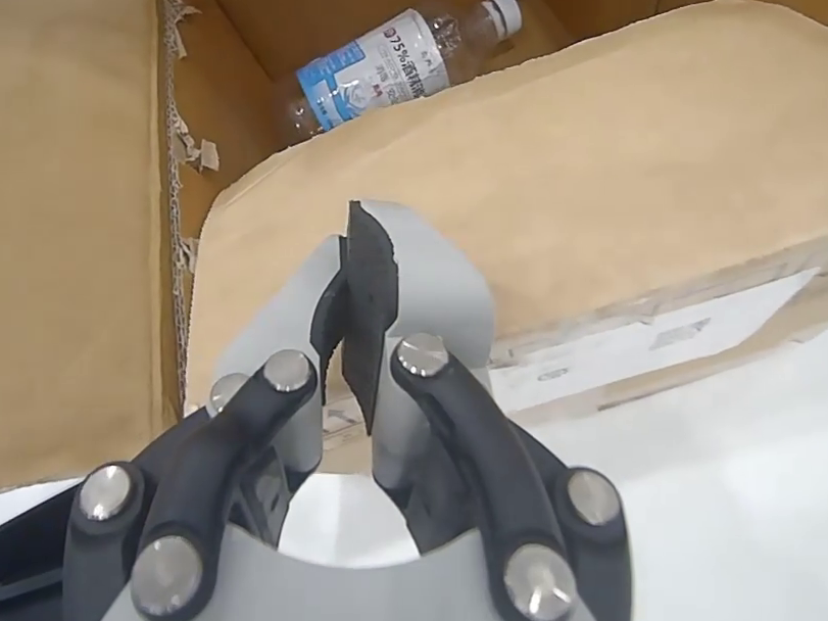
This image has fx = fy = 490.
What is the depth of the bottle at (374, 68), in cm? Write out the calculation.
Physical size ≈ 17.4 cm
Opposite edges: (283, 103), (521, 14)
Size in the image = √((521 − 283)² + (103 − 14)²) = 254 px
Distance from the camera = focal length × physical size ÷ size in the image = 490 × 17.4 ÷ 254 = 33.6 cm
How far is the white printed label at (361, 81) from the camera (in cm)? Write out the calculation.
Physical size ≈ 9.2 cm
Opposite edges: (311, 107), (436, 44)
Size in the image = √((436 − 311)² + (107 − 44)²) = 140 px
Distance from the camera = focal length × physical size ÷ size in the image = 490 × 9.2 ÷ 140 = 32.2 cm
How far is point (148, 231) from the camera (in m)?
0.172
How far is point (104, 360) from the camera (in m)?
0.148
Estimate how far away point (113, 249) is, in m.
0.166
